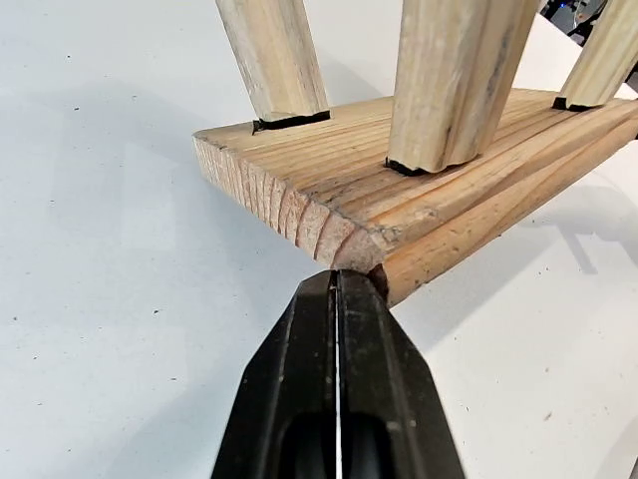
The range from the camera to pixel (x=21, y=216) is 5.6 inches.
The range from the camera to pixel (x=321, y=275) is 3.5 inches.
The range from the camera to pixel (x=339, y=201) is 3.7 inches.
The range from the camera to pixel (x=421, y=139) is 4.0 inches.
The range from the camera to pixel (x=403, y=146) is 4.0 inches.
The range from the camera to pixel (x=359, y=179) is 4.1 inches.
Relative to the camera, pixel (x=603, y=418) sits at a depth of 6.7 inches.
